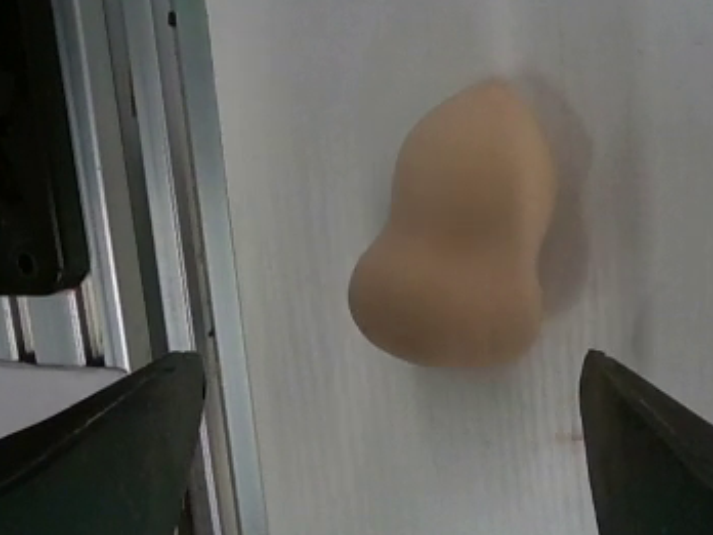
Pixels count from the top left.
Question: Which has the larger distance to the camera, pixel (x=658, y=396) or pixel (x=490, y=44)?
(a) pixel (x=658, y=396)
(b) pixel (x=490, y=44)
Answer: b

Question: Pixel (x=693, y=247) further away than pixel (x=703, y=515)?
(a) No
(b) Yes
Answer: b

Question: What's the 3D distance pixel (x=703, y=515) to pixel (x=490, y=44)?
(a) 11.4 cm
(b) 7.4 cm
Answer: a

